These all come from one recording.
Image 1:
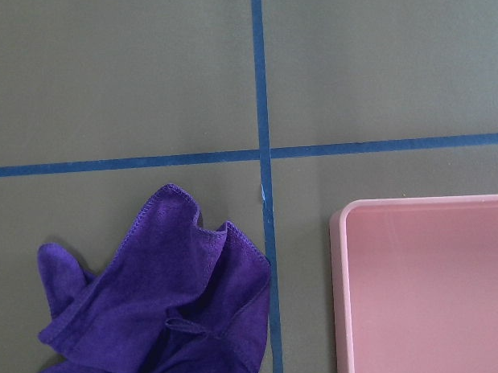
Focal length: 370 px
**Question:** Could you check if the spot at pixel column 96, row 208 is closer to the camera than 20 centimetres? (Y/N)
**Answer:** N

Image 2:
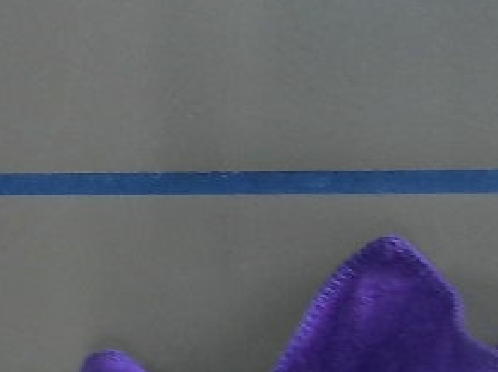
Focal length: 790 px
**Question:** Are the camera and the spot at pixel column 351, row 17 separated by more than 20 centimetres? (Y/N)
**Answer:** Y

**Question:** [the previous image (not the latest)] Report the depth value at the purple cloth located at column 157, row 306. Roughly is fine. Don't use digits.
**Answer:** Thirty-three centimetres

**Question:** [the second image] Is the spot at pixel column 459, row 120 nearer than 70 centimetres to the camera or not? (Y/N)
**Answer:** Y

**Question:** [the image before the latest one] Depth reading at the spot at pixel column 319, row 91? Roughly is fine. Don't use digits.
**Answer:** Thirty-six centimetres

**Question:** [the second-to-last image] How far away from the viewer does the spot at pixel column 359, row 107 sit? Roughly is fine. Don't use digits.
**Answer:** Thirty-five centimetres

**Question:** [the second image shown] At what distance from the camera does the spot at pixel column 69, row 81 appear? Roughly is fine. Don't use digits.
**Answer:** Thirty-six centimetres

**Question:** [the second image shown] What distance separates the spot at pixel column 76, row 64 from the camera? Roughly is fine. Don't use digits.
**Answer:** Thirty-six centimetres

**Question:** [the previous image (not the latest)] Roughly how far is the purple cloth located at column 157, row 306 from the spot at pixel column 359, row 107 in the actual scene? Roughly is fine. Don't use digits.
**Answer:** Twenty-six centimetres

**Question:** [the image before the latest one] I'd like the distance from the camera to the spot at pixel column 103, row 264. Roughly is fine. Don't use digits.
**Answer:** Thirty-seven centimetres

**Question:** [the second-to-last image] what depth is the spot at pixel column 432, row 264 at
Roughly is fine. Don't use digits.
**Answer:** Thirty-four centimetres

